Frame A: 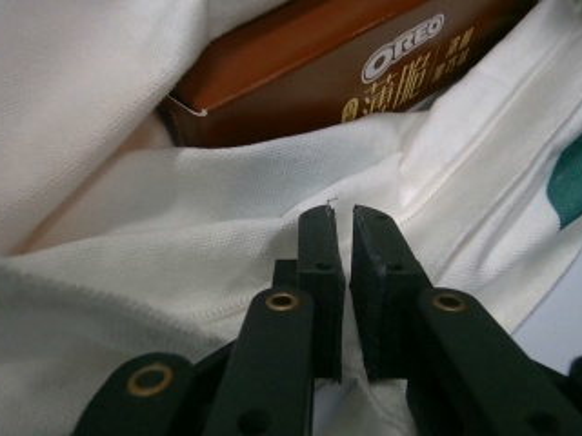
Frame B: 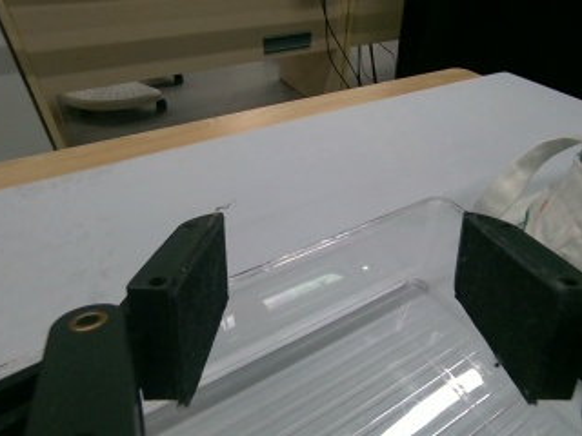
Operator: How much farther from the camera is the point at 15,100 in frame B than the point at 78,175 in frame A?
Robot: 106.8 centimetres
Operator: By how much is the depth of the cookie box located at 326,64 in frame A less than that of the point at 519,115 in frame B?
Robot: 39.4 centimetres
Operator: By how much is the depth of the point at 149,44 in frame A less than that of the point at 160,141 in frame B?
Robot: 37.6 centimetres
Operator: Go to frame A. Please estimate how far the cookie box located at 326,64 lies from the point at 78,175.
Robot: 8.0 centimetres
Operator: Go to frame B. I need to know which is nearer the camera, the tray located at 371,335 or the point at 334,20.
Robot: The tray located at 371,335
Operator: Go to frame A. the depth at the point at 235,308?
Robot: 9.6 centimetres
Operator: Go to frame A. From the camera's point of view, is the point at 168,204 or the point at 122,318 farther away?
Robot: The point at 168,204
